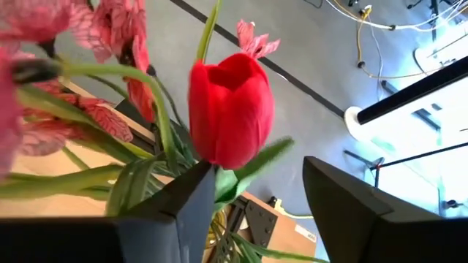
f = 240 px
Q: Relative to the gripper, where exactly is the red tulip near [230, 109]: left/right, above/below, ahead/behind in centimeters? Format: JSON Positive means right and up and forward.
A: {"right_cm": -1.2, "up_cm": 3.0, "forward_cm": -0.2}
